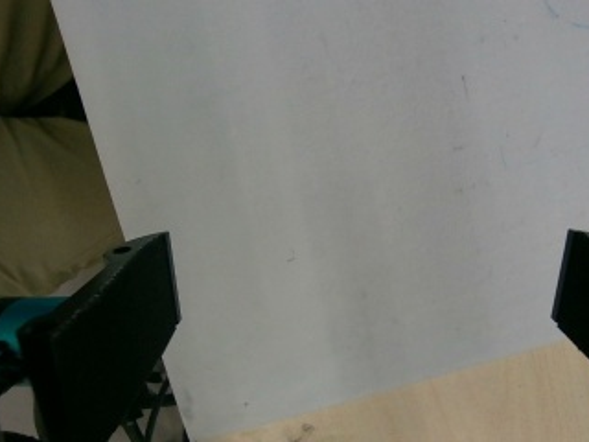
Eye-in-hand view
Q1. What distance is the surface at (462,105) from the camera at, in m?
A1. Approximately 0.250 meters.

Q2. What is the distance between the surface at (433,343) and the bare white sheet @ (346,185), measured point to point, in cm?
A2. That's roughly 11.9 centimeters.

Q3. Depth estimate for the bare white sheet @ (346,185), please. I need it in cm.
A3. Maybe 25.6 centimeters.

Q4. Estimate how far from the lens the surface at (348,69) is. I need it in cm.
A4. Estimated at 25.2 centimeters.

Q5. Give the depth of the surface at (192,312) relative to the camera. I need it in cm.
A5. Somewhere near 26.3 centimeters.

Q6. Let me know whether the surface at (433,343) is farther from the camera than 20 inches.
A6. Nope

